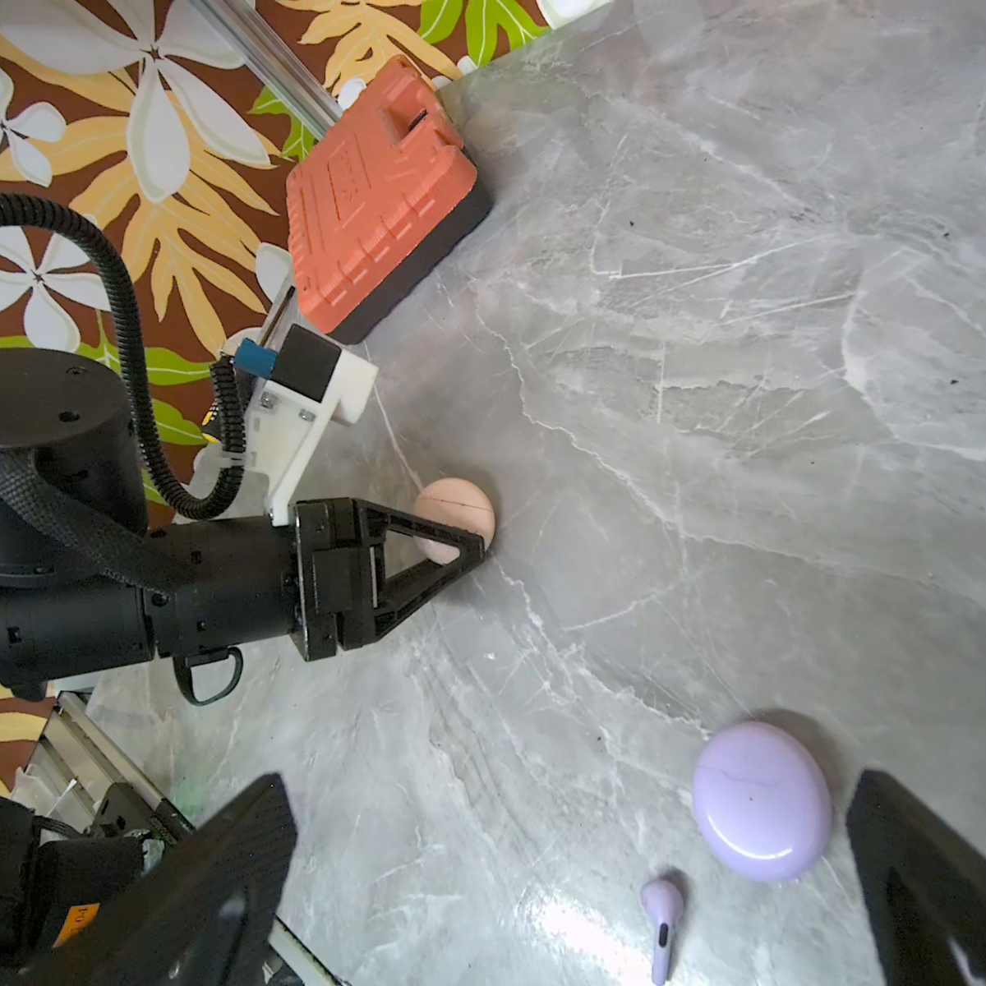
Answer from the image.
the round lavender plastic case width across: 4.8 centimetres.
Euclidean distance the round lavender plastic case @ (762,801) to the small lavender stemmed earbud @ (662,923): 6.0 centimetres.
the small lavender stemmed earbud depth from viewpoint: 20.9 centimetres.
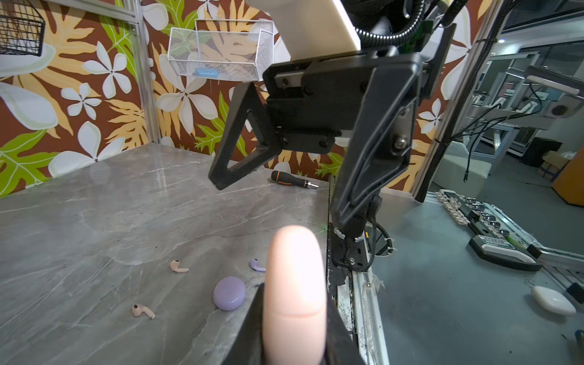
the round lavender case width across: 5.0 centimetres.
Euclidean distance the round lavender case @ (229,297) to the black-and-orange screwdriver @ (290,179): 39.2 centimetres.
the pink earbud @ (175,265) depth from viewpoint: 35.5 centimetres.
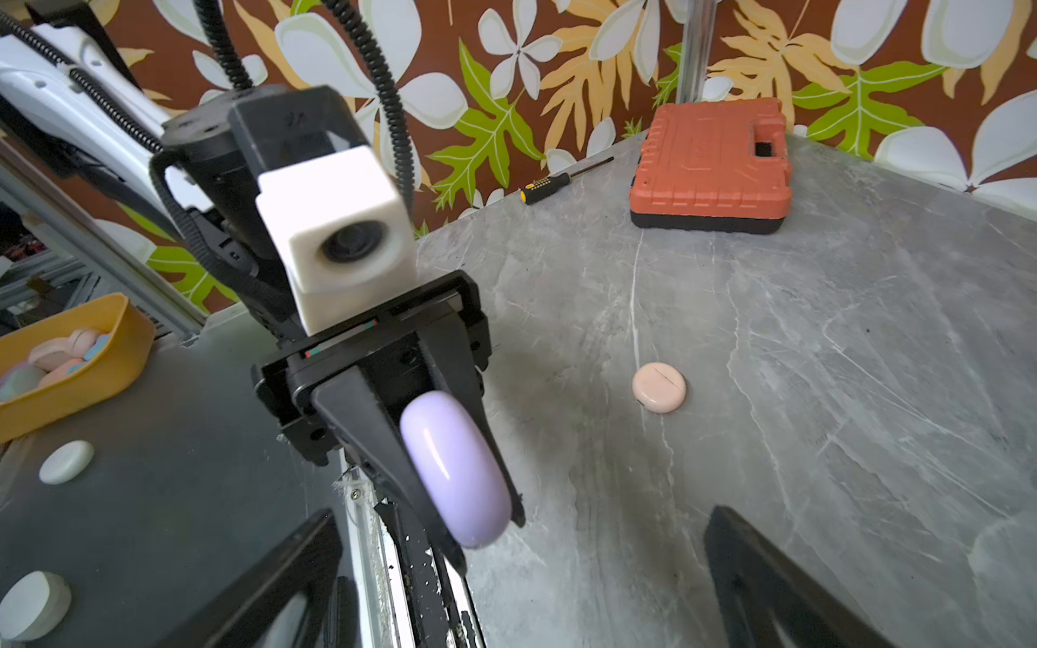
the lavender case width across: 2.3 centimetres.
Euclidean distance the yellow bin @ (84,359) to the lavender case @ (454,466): 74.1 centimetres.
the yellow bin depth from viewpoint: 53.0 centimetres.
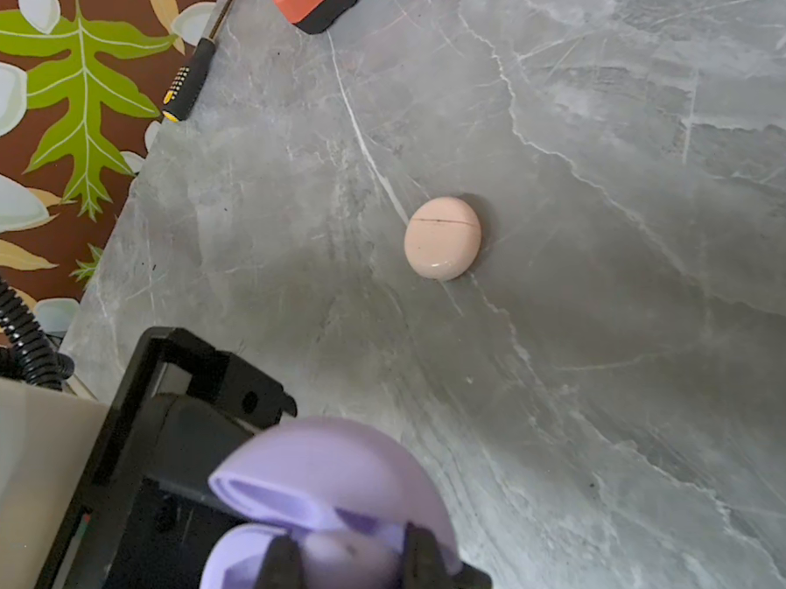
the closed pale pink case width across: 4.7 centimetres.
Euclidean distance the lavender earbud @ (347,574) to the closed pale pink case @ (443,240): 27.8 centimetres.
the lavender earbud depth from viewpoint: 8.7 centimetres.
